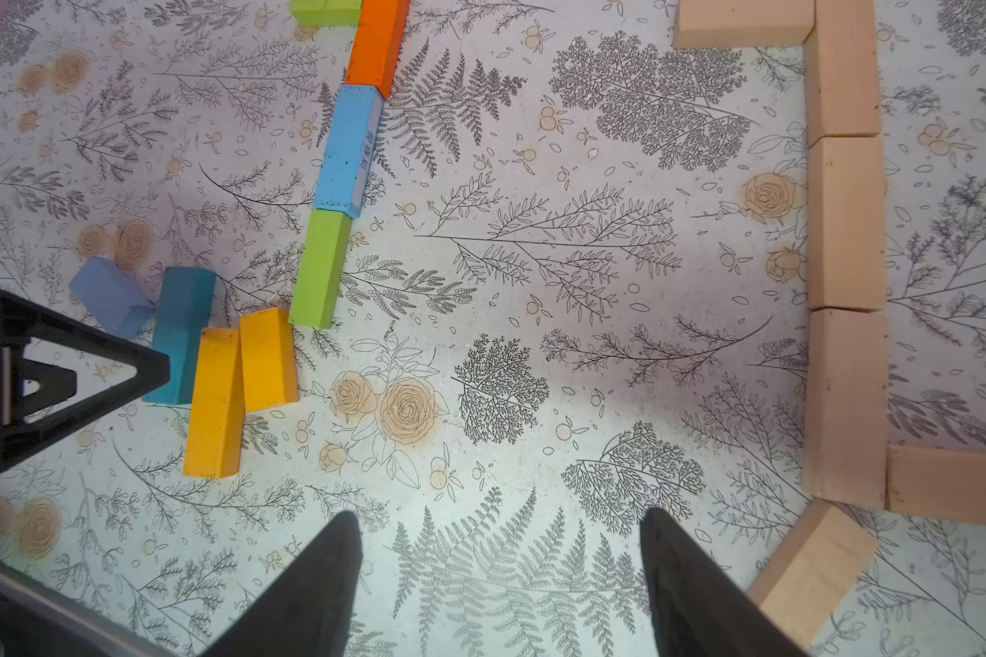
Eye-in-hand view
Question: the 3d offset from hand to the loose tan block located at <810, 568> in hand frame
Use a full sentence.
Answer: For the tool tip to get to the loose tan block located at <810, 568>, move it 15.1cm right, 10.0cm down and 5.7cm forward.

